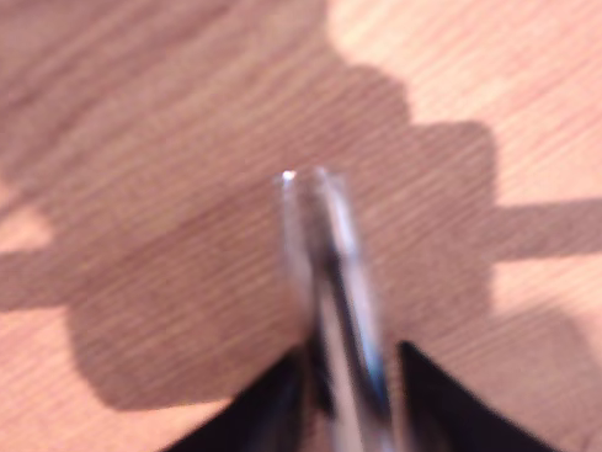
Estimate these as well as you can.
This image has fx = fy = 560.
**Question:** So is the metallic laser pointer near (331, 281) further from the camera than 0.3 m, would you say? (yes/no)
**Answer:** no

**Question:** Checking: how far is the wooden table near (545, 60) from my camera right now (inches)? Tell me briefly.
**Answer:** Along the camera's viewing axis, the wooden table near (545, 60) is 4.9 in out.

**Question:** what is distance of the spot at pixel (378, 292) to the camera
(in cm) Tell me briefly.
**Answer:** The camera is separated from the spot at pixel (378, 292) by 14.0 cm.

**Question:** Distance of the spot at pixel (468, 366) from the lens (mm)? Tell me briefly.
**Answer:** The range from the camera to the spot at pixel (468, 366) is 147 mm.

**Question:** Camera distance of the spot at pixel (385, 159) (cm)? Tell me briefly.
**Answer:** The distance from the camera to the spot at pixel (385, 159) is 13.0 cm.

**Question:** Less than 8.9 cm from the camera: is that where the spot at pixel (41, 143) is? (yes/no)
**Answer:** no

